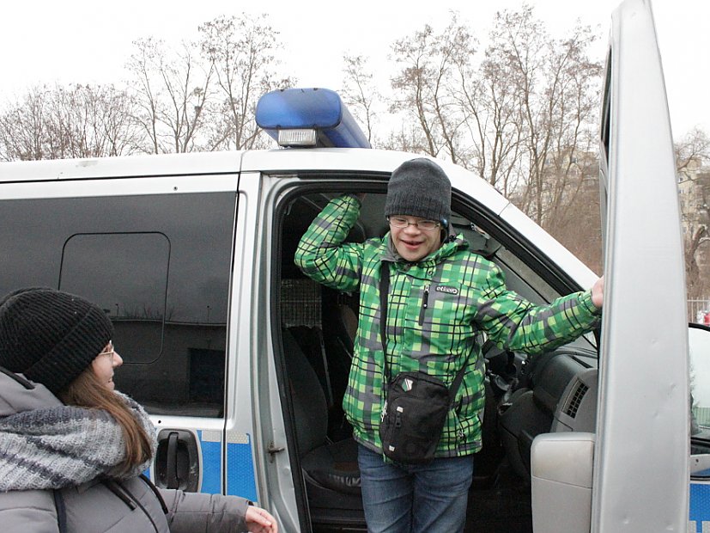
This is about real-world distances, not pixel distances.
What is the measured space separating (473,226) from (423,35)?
18.9 m

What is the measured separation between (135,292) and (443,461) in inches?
48.2

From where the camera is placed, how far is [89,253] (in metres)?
2.16

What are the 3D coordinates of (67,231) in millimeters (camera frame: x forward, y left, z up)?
(2191, 1050, 127)

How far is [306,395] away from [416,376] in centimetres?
110

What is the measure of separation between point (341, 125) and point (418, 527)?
1492 mm

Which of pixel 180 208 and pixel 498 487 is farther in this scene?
pixel 498 487

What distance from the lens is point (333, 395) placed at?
339 cm

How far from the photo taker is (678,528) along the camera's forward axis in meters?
1.30

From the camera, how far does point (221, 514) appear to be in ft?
4.97

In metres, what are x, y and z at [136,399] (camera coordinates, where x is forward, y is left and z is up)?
(2.11, 0.77, -0.47)

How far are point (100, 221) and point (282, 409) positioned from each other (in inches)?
37.4

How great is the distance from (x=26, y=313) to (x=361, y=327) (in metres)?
1.13

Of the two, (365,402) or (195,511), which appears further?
(365,402)

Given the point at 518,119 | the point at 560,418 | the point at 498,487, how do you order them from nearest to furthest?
the point at 560,418 < the point at 498,487 < the point at 518,119

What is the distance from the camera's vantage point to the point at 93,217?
2180 mm

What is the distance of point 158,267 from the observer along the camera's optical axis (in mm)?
2114

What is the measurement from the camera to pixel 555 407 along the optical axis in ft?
7.34

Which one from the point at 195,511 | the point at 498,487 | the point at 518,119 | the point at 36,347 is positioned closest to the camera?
the point at 36,347

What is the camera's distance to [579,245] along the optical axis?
36.7 feet

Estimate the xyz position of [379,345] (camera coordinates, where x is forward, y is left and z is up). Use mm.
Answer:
(2036, -83, -271)

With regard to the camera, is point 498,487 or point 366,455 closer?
point 366,455

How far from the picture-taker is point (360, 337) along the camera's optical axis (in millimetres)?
2098
